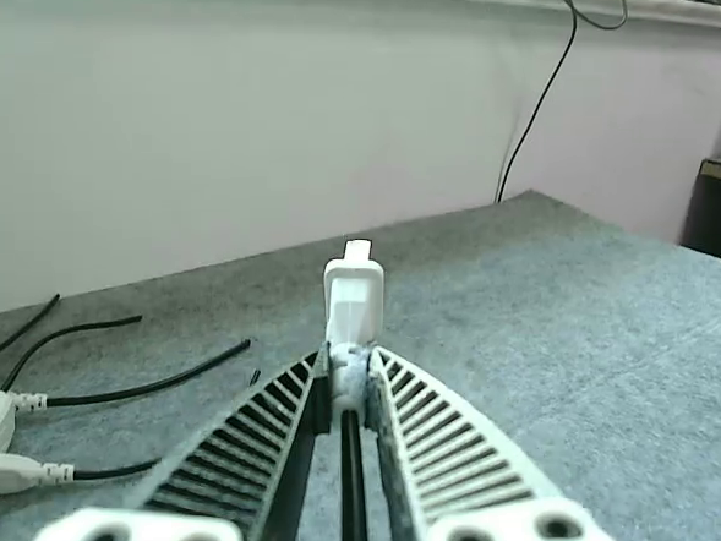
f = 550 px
which one closer to camera, the surface at (241, 482) or the surface at (26, 342)? Tell me briefly.
The surface at (241, 482) is nearer.
Is the surface at (601, 479) less than 5 inches from the camera?
Nope
With the surface at (337, 382) as zero, what's the depth of the surface at (0, 85)? Tell me briefly.
Around 9.3 inches deeper.
What's the depth of the surface at (703, 5) in this frame? Tell me briefly.
Roughly 31.2 inches from the viewpoint.
Estimate depth: the surface at (362, 33). Tell me briefly.
20.2 inches.
Estimate the distance that separates the surface at (0, 85) and the surface at (601, 479). Tell me briefly.
Around 17.1 inches, point to point.
